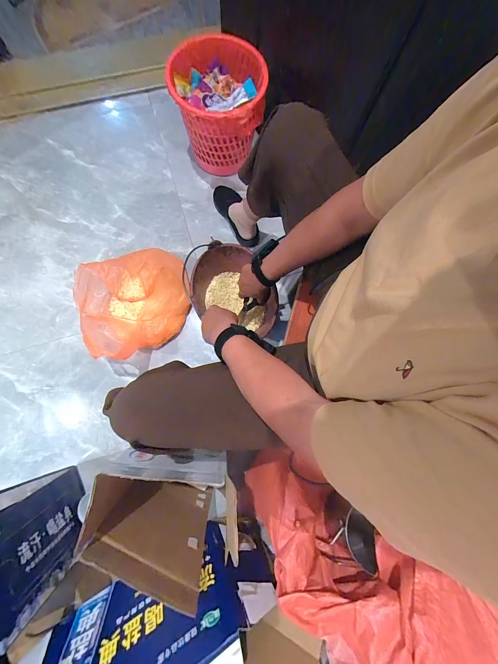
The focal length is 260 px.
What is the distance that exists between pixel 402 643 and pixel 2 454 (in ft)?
3.324

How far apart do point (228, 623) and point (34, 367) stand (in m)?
0.823

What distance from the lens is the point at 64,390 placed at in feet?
2.629

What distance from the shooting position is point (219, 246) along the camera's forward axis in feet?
2.358

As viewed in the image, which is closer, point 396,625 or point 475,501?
point 475,501

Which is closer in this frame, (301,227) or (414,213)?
(414,213)

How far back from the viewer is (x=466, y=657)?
0.308m

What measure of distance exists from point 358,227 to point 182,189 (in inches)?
29.79

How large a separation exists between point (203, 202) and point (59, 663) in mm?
1160

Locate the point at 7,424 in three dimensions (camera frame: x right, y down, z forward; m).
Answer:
(-0.721, 0.276, 0.781)

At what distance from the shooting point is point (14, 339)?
0.823 metres

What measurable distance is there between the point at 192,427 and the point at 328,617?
37.6cm

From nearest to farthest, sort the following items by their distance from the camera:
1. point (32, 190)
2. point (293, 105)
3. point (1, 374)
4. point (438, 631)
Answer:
point (438, 631) → point (293, 105) → point (1, 374) → point (32, 190)

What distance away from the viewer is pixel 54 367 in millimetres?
810

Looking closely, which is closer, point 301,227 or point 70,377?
point 301,227

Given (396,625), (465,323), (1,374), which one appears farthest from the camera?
(1,374)

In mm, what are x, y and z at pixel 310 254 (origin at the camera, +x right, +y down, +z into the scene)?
(108, -139, 464)

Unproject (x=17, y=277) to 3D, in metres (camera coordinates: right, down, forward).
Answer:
(-0.758, -0.179, 0.855)

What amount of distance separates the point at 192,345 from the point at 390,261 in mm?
662

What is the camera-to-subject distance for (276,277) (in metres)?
0.533

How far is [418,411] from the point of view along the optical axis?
6.69 inches

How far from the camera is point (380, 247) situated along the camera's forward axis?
290 millimetres

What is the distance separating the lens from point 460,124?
231mm
